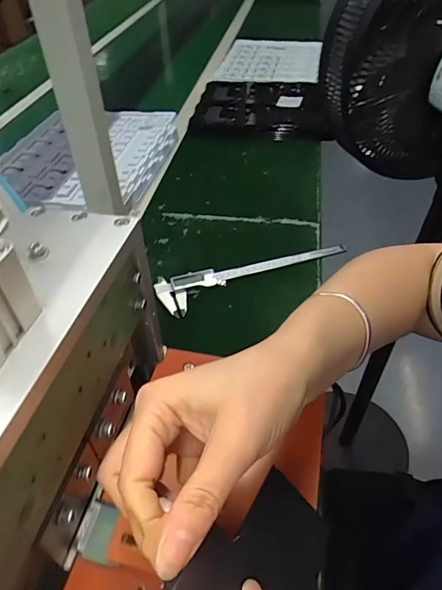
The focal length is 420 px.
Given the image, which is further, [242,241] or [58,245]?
[242,241]

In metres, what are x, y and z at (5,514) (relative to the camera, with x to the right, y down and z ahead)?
(-0.095, 0.097, 0.180)

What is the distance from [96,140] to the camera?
52.9cm

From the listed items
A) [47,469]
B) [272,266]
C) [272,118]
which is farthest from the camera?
[272,118]

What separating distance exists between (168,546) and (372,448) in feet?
3.579

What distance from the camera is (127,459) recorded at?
0.607 feet

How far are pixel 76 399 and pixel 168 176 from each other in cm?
62.3

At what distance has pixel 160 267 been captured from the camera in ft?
2.034

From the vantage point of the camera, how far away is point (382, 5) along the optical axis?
0.561m

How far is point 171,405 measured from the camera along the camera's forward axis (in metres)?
0.195

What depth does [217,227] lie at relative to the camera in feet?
2.253

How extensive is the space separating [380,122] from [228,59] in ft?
2.692

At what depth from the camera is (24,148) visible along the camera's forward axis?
0.834 metres

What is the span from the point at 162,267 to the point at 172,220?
0.389ft

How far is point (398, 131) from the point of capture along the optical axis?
2.089ft

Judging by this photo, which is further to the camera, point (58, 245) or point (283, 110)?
point (283, 110)

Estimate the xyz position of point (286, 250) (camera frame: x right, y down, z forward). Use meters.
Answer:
(0.103, -0.069, 0.669)

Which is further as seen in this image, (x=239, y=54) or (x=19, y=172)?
(x=239, y=54)

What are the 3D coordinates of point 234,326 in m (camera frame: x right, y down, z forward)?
(0.018, 0.042, 0.550)

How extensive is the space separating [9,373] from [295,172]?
77.7cm

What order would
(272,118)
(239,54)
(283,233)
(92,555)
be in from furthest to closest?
1. (239,54)
2. (272,118)
3. (283,233)
4. (92,555)

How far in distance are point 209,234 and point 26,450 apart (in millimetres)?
518

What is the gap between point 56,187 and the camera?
722 millimetres
